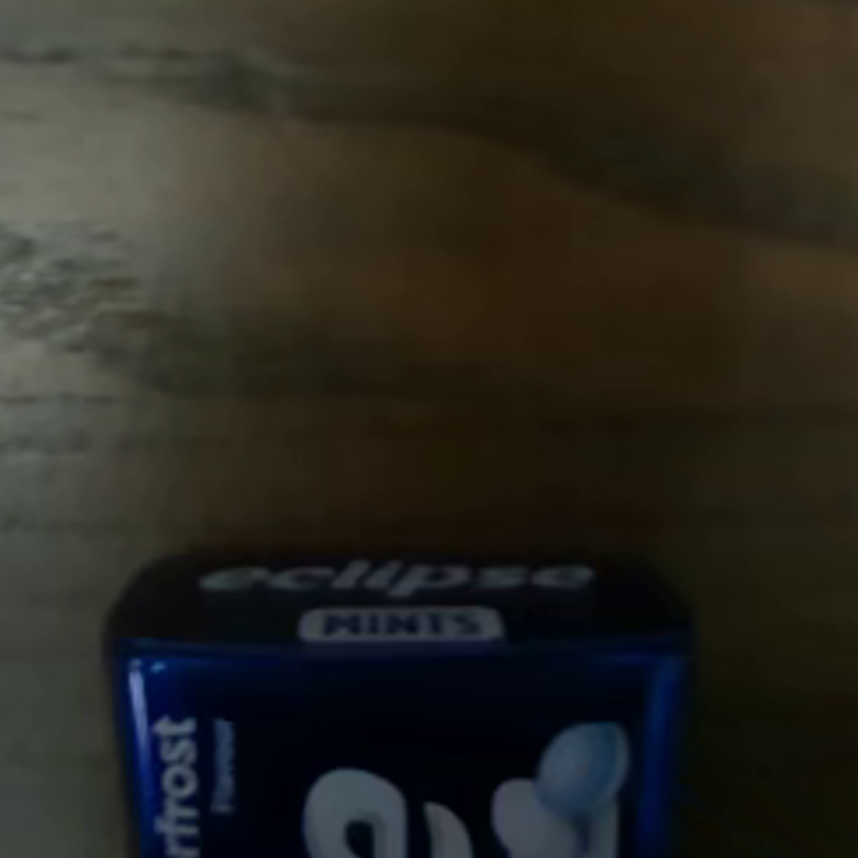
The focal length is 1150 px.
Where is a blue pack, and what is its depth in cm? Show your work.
Location: (400, 716)
Endpoints: (138, 847), (667, 847)
Apparent size = 667 − 138 = 529 px
Real size ≈ 3.5 cm
Depth = focal length × real size / apparent size = 1150 × 3.5 / 529 = 7.6 cm
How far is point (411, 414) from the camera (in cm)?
9.2
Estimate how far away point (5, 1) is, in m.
0.085
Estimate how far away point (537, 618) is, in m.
0.076
